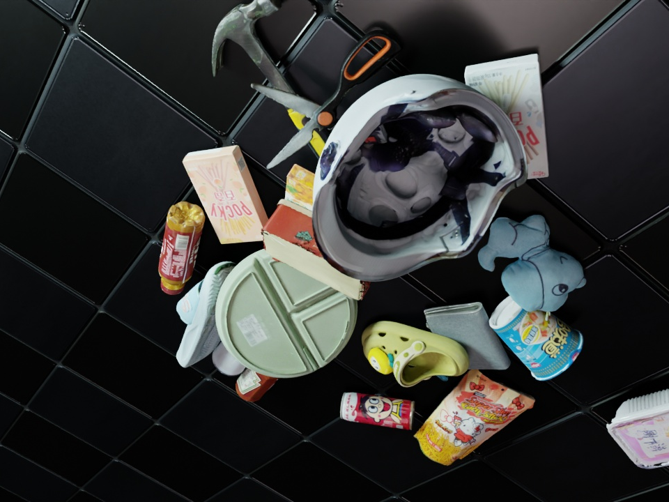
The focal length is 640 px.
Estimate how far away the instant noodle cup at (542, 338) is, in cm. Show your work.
Endpoints: (492, 312), (571, 365)
True span ≈ 14.2 cm
Apparent span = √((571 - 492)² + (365 - 312)²) = 95 px
Depth = focal length × true span / apparent span = 640 × 14.2 / 95 = 95.7 cm
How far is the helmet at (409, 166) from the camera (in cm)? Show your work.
Endpoints: (315, 176), (527, 176)
True span ≈ 25.4 cm
Apparent span = 527 - 315 = 212 px
Depth = focal length × true span / apparent span = 640 × 25.4 / 212 = 76.7 cm
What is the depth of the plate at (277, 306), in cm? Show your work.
Endpoints: (220, 287), (339, 352)
True span ≈ 21.7 cm
Apparent span = √((339 - 220)² + (352 - 287)²) = 136 px
Depth = focal length × true span / apparent span = 640 × 21.7 / 136 = 102.1 cm
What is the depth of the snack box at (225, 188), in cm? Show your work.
Endpoints: (209, 149), (251, 241)
True span ≈ 15.3 cm
Apparent span = √((251 - 209)² + (241 - 149)²) = 101 px
Depth = focal length × true span / apparent span = 640 × 15.3 / 101 = 97.0 cm
